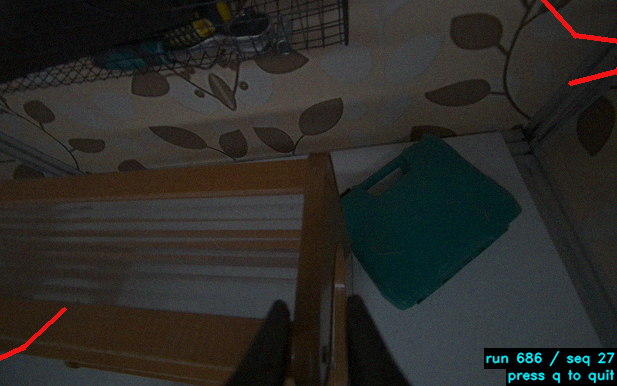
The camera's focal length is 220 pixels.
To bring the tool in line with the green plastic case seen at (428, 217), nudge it right.
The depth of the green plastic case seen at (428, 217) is 33.8 centimeters.
